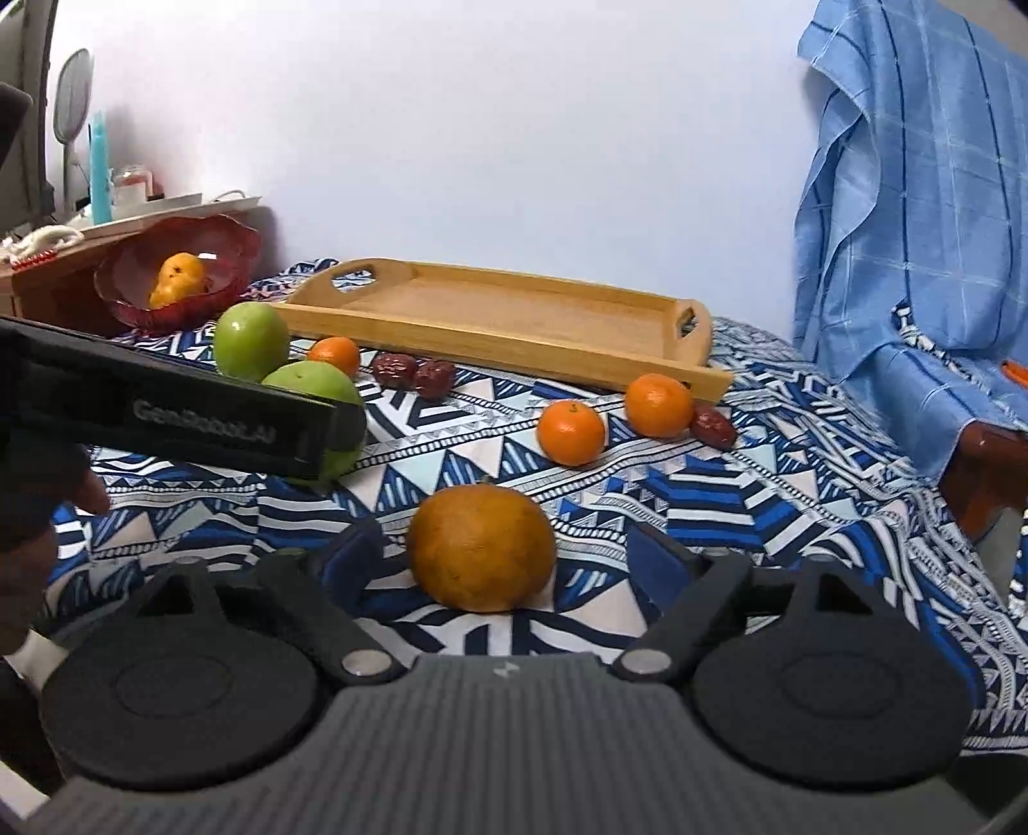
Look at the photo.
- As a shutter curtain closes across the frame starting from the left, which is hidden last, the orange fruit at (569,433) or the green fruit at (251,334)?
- The orange fruit
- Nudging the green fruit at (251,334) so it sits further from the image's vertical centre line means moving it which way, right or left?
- Left
